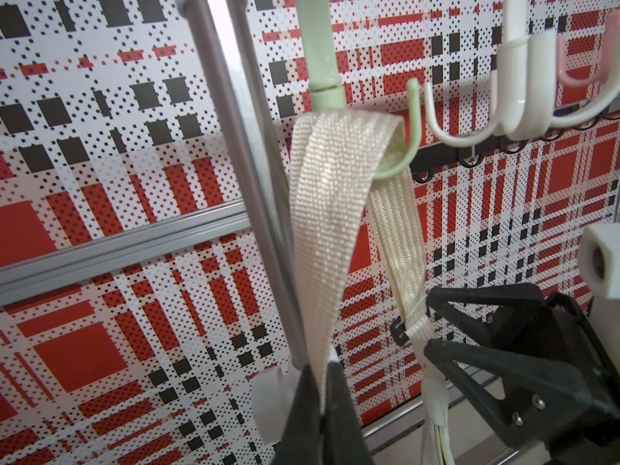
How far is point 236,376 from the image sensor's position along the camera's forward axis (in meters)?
0.406

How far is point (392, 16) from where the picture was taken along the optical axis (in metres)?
0.323

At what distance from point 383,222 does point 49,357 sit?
0.400 m

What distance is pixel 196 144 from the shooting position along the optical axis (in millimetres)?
298

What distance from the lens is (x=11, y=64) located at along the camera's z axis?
0.778 feet

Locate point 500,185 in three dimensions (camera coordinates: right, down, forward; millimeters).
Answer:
(351, -81, 468)

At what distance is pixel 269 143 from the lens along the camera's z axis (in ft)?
0.313

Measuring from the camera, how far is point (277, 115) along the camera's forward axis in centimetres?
31.5

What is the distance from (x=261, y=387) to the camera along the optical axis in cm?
13.3

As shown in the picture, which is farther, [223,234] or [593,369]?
[223,234]

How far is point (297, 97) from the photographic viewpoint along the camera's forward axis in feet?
1.037

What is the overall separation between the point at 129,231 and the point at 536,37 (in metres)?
0.348

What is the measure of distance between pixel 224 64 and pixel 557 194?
0.693 metres

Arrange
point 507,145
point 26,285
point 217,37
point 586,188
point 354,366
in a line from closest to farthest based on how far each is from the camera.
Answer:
point 217,37 < point 26,285 < point 507,145 < point 354,366 < point 586,188

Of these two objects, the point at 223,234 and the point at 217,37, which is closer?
the point at 217,37

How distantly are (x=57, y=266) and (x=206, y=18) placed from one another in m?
0.294

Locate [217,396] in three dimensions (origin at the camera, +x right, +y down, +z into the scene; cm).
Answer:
(-13.9, 23.4, 40.5)
